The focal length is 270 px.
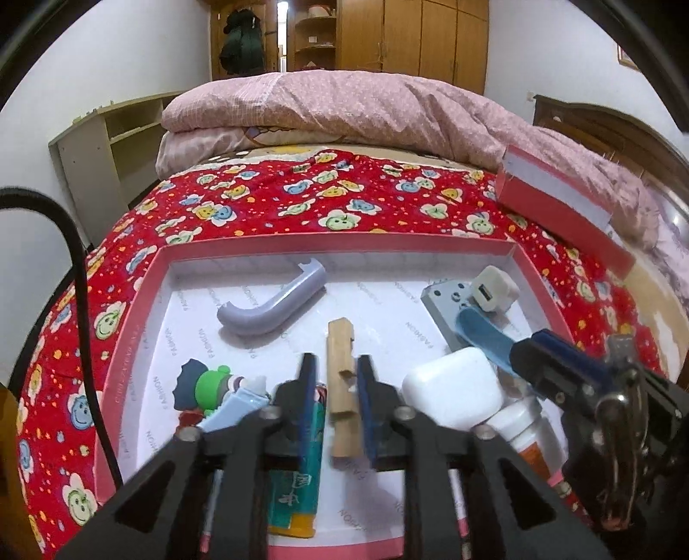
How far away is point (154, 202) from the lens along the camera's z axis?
1.053 ft

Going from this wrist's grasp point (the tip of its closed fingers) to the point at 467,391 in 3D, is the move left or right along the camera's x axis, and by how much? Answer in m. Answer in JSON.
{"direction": "right", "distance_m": 0.068}

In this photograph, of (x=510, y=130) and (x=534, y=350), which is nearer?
(x=534, y=350)

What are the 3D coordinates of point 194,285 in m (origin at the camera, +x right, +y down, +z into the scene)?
(-0.102, -0.006, 0.176)

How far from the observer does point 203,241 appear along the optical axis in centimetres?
16.3

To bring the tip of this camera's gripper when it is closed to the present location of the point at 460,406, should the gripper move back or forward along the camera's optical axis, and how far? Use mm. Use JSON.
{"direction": "back", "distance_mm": 18}

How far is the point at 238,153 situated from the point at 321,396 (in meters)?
0.60

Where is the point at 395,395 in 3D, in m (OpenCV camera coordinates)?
(0.022, 0.036, 0.088)

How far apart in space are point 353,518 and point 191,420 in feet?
0.31

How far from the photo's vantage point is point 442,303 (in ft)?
0.56

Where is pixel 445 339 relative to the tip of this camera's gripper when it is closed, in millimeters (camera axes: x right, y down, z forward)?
(72, -6, 28)

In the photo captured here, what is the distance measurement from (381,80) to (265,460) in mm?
801

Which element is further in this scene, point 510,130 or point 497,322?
point 510,130

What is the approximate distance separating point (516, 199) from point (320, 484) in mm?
399

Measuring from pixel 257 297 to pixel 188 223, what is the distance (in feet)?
0.54

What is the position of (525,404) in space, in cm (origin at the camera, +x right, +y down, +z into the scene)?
(9.1, 5.2, 9.3)

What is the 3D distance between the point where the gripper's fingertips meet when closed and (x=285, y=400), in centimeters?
4.6

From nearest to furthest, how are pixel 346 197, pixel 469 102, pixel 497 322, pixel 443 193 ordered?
pixel 497 322 < pixel 346 197 < pixel 443 193 < pixel 469 102

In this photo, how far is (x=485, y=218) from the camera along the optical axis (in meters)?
0.30

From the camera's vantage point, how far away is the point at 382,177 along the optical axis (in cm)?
36.2

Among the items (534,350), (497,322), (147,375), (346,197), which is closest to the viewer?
(534,350)

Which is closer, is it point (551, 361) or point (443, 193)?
point (551, 361)

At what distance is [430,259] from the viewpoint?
0.612 ft

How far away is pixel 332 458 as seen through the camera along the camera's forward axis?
0.11 m

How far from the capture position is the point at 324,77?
0.55 meters

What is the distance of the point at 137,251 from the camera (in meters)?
0.22

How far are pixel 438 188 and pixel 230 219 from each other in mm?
300
